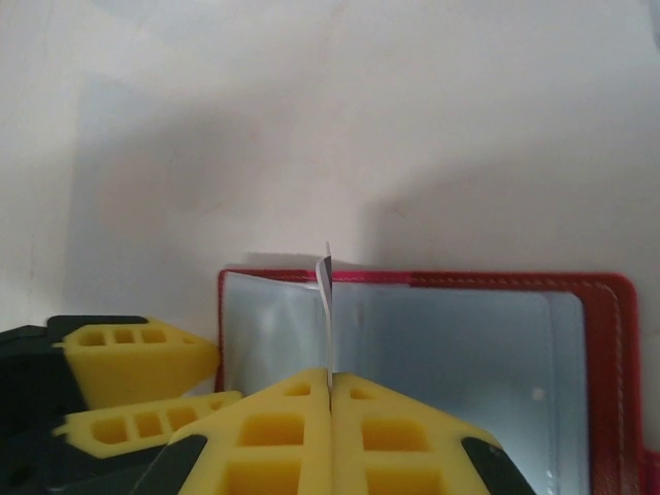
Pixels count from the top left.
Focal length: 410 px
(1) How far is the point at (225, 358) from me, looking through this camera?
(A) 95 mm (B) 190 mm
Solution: B
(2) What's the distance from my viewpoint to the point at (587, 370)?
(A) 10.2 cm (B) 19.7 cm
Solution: A
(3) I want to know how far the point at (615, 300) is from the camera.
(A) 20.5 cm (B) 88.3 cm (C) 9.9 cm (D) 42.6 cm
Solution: C
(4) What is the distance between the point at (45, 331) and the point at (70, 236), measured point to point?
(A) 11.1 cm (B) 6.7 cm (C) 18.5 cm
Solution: C
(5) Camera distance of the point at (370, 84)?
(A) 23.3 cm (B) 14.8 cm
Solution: B
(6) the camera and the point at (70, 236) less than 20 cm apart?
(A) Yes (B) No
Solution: B
